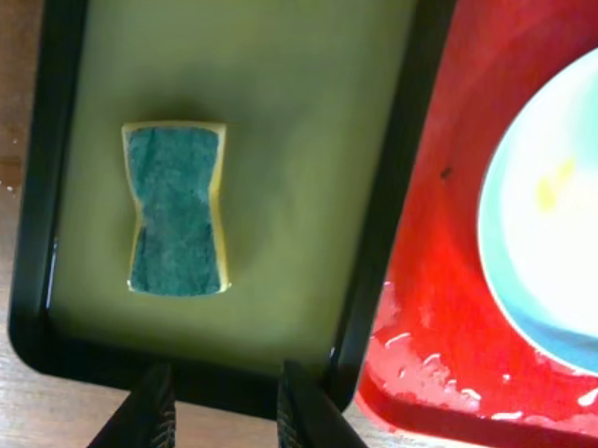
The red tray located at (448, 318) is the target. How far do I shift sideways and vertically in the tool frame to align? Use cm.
12.8 centimeters right, then 10.2 centimeters down.
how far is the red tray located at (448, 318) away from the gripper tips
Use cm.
About 22.4 centimeters.
